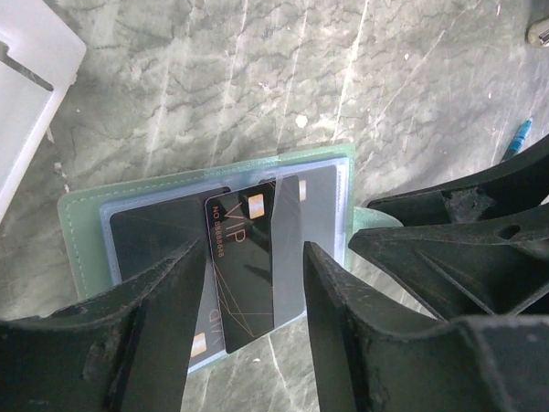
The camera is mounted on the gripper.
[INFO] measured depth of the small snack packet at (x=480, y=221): small snack packet not visible
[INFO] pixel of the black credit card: (x=246, y=269)
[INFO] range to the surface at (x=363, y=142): 22.6 cm
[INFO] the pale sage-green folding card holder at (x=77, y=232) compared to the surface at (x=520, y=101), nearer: the pale sage-green folding card holder at (x=77, y=232)
